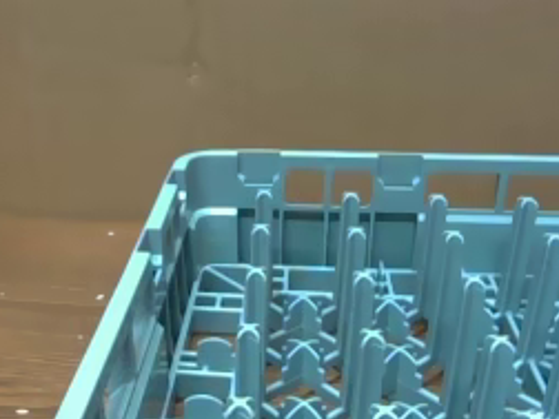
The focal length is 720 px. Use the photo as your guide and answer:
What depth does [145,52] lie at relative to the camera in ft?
1.954

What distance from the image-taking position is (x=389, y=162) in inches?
19.41

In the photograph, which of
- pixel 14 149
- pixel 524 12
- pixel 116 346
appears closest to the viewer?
pixel 116 346

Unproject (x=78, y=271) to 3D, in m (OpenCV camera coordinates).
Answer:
(-0.161, 0.050, 0.561)

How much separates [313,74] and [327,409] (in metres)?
0.287

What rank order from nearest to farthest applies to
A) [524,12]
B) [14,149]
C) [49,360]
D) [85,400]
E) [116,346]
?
1. [85,400]
2. [116,346]
3. [49,360]
4. [524,12]
5. [14,149]

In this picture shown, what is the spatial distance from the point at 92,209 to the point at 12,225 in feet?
0.244

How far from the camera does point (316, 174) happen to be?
0.517m

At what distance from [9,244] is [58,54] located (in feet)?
0.552

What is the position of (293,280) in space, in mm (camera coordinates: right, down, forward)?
(8, 50, 504)

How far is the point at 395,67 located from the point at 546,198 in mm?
155

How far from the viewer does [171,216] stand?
0.416 metres

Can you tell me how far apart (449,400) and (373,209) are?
15.1cm

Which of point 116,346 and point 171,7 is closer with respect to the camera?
point 116,346

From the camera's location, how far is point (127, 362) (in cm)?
28.3

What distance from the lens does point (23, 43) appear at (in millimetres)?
601

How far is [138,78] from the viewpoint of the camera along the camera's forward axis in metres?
0.604

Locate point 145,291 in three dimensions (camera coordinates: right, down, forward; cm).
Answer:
(-6.1, 3.7, 31.7)

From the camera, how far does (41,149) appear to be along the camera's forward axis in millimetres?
637

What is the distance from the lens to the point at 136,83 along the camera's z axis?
0.606 meters

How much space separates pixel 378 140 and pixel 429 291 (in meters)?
0.171

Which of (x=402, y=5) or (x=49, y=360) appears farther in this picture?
(x=402, y=5)

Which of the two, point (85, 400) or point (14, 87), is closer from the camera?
point (85, 400)
